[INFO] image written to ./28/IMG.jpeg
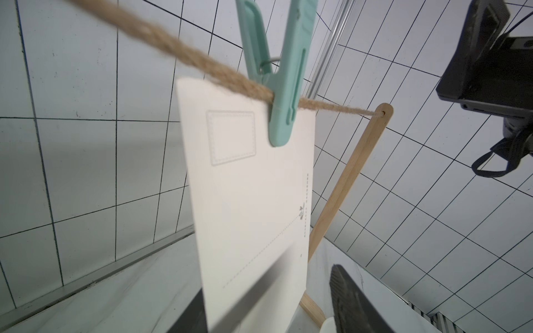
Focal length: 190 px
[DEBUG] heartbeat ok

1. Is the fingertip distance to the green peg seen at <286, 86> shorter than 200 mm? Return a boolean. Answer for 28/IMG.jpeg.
true
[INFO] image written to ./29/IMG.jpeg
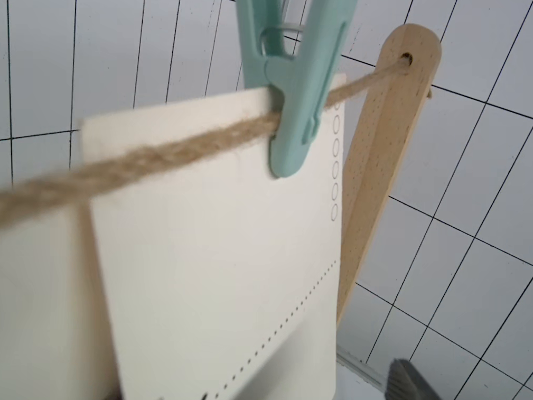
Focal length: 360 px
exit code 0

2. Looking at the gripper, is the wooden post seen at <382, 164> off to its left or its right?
right
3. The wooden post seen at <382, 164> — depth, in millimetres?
194
